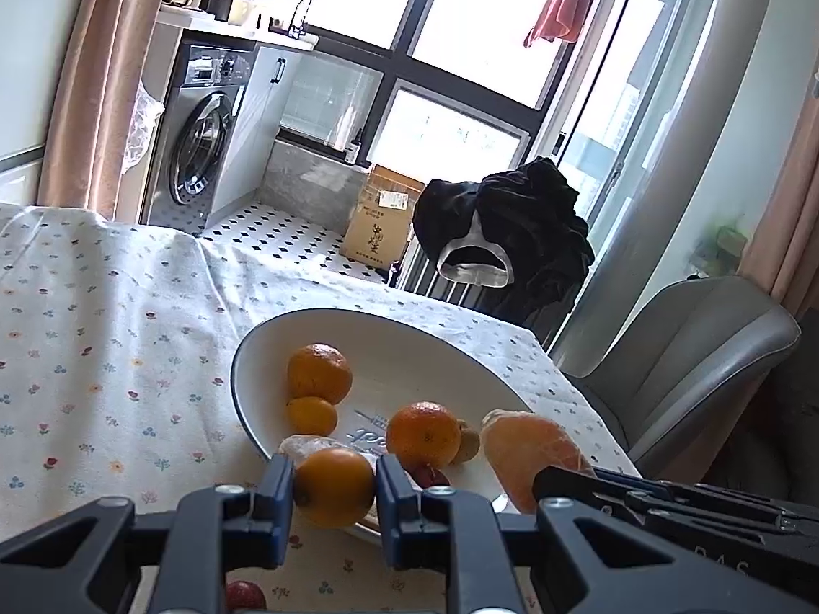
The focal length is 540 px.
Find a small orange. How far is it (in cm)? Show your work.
Position in the image: (316, 370)
Edge pixels: (288, 368), (352, 378)
Size in the image = √((352 − 288)² + (378 − 368)²) = 65 px
Actual size ≈ 3.9 cm
Distance from the camera = focal length × actual size ÷ size in the image = 540 × 3.9 ÷ 65 = 32.4 cm
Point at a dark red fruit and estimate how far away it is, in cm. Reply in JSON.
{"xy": [244, 595], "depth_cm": 19.5}
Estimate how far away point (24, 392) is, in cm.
26.1
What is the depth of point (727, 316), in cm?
95.4
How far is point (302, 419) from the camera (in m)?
0.299
